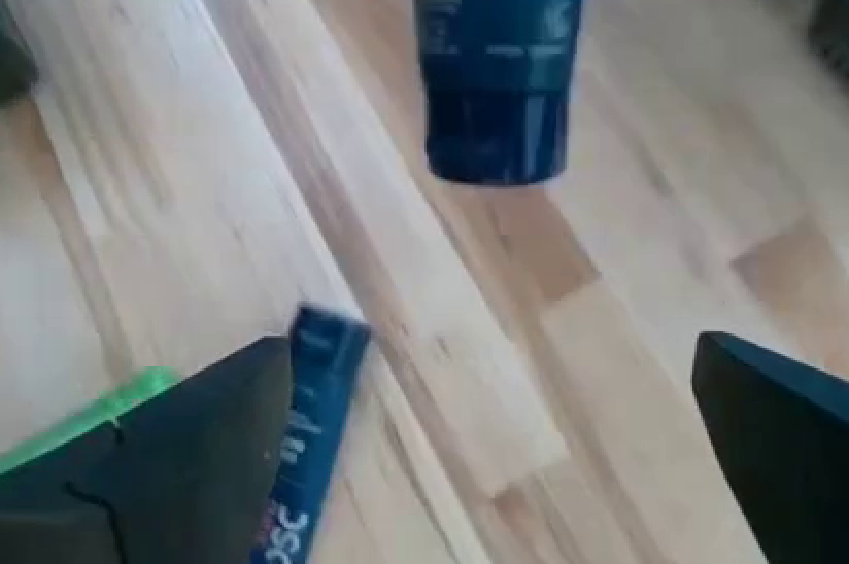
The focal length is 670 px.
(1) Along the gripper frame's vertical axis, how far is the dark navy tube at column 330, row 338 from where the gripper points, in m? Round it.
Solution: 0.06 m down
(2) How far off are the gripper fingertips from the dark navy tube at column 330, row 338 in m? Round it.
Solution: 0.14 m
